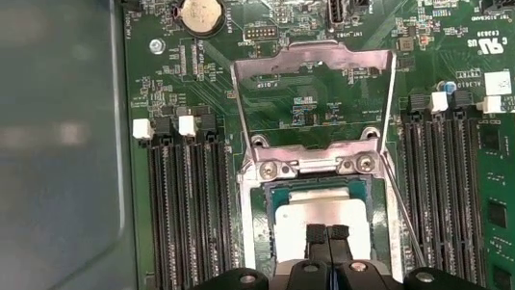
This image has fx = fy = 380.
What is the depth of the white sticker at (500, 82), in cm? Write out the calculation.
Physical size ≈ 1.3 cm
Endpoints: (485, 84), (510, 82)
Size in pixels = √((510 − 485)² + (84 − 82)²) = 25 px
Distance from the camera = focal length × physical size ÷ size in pixels = 380 × 1.3 ÷ 25 = 19.8 cm
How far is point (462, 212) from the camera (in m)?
0.18
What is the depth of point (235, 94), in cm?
17.9
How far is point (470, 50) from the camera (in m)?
0.19
